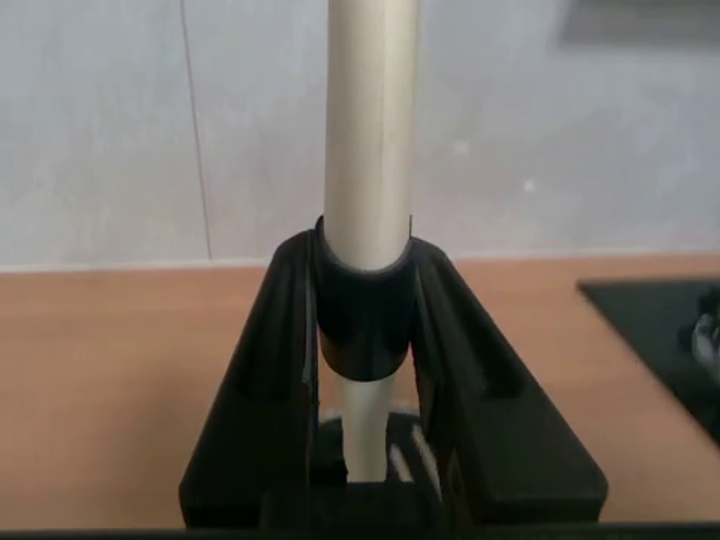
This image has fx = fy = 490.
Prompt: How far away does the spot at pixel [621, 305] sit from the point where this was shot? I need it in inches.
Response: 26.2 inches.

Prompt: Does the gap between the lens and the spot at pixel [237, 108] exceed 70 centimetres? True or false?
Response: False.

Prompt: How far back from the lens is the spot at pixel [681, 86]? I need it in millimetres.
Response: 638 millimetres.

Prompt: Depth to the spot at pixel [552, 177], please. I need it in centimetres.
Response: 68.6 centimetres.

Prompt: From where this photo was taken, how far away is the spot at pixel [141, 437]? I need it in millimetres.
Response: 410 millimetres.

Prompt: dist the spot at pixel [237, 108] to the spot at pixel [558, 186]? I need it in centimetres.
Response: 44.8 centimetres.

